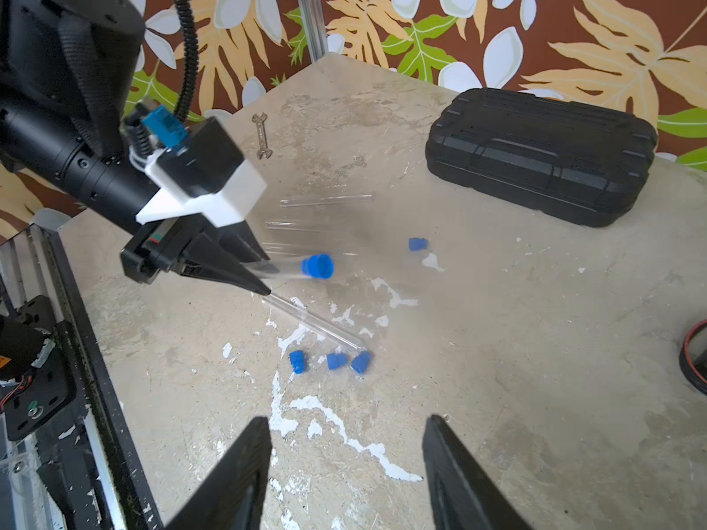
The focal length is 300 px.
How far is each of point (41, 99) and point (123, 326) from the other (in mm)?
313

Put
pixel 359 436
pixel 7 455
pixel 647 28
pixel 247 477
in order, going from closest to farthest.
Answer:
pixel 247 477
pixel 359 436
pixel 7 455
pixel 647 28

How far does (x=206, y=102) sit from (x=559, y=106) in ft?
2.215

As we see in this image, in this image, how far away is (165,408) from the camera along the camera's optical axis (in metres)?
0.332

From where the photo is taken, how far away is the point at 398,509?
0.841ft

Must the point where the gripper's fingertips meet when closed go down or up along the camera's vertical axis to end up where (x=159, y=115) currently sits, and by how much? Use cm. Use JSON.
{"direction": "up", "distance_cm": 11.8}

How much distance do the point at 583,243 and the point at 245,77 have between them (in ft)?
2.414

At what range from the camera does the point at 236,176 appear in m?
0.163

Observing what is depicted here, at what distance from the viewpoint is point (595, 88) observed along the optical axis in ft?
1.447

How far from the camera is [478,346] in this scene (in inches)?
12.52

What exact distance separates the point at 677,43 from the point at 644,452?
427mm

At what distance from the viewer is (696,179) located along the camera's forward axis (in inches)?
15.38

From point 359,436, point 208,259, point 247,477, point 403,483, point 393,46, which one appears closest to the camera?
point 247,477

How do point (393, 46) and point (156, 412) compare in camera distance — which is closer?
point (156, 412)

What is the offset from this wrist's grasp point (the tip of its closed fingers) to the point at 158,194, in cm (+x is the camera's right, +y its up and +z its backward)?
(-12.7, 9.4, -9.7)

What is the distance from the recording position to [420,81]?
2.024 ft

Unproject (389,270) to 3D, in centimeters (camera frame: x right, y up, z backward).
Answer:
(4.7, -0.7, -38.4)

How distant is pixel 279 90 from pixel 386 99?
26.1cm

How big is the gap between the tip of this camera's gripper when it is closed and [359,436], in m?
0.221

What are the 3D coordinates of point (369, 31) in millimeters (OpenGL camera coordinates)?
(34, 483, -657)

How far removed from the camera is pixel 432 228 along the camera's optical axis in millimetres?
410

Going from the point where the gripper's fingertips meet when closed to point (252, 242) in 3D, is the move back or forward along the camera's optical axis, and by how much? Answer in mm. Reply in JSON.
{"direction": "forward", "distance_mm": 153}

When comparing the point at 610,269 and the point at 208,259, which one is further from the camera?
the point at 610,269

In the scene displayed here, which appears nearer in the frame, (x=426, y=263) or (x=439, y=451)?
(x=439, y=451)

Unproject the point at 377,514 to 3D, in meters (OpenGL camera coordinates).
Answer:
(0.020, -0.200, -0.257)

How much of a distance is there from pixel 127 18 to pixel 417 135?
429 millimetres

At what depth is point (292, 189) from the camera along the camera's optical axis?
495mm
